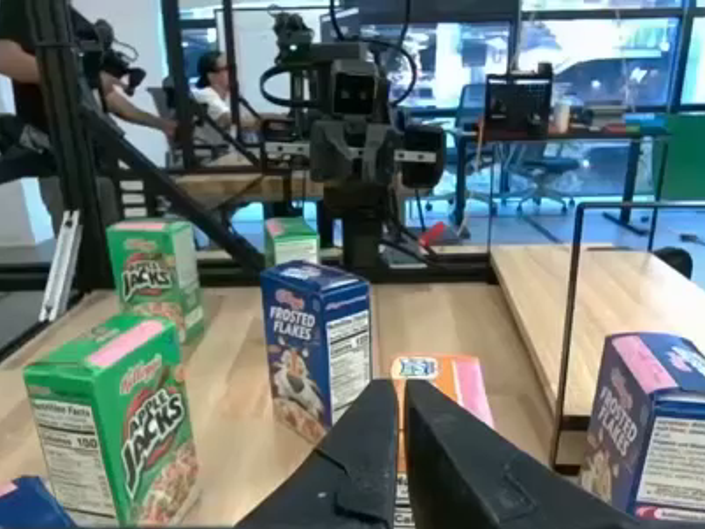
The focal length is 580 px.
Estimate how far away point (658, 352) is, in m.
0.261
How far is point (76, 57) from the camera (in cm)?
67.2
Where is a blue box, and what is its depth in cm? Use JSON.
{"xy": [672, 422], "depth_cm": 22.5}
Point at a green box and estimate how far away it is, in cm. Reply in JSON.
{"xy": [106, 392], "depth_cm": 26.7}
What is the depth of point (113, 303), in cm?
69.1
